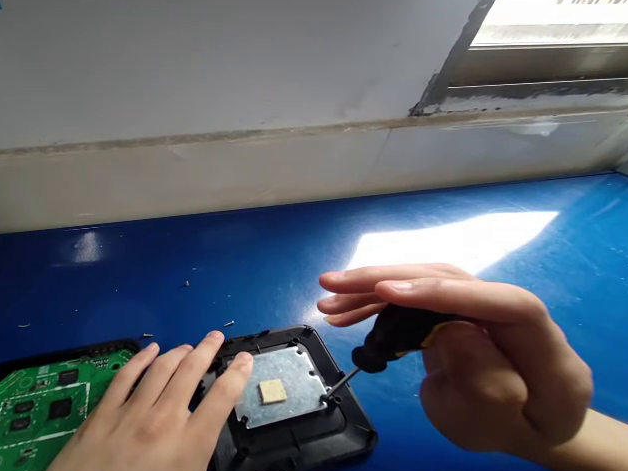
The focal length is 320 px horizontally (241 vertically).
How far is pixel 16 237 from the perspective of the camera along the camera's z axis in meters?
0.30

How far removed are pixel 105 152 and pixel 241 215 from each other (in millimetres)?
200

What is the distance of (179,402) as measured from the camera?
0.18m

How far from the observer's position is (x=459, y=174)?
1.829 feet

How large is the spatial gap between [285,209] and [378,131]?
0.576 feet

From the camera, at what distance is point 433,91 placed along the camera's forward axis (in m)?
0.41

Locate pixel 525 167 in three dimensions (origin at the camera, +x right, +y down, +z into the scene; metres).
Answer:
(0.328, -0.152, 0.617)

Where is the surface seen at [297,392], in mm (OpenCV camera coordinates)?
(-15, 144, 235)

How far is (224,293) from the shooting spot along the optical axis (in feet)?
0.97

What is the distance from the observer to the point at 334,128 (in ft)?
1.30

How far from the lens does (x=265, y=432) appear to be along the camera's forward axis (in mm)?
218

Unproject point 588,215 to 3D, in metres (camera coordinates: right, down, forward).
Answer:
(0.355, -0.041, 0.543)

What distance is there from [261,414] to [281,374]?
35 millimetres

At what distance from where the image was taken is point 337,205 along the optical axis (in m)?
0.48

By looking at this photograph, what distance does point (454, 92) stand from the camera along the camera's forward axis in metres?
0.44

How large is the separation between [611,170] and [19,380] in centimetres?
92.6
